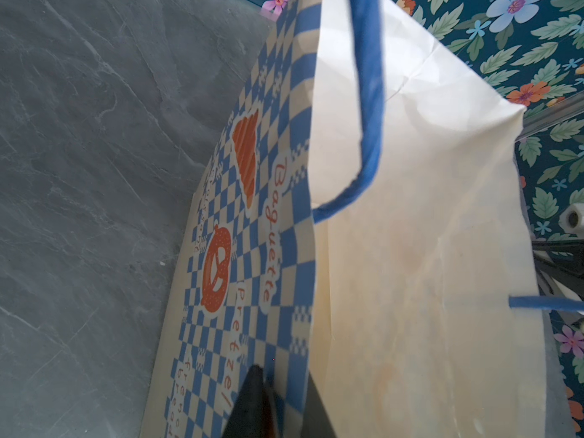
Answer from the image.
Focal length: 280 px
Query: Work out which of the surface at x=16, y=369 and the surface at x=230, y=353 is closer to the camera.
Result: the surface at x=230, y=353
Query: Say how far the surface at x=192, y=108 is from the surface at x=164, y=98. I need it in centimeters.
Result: 3.6 cm
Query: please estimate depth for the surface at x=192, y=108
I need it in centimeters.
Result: 37.6 cm
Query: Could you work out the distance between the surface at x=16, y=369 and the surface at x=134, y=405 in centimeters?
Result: 10.3 cm
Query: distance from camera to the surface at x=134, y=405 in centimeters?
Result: 27.0 cm
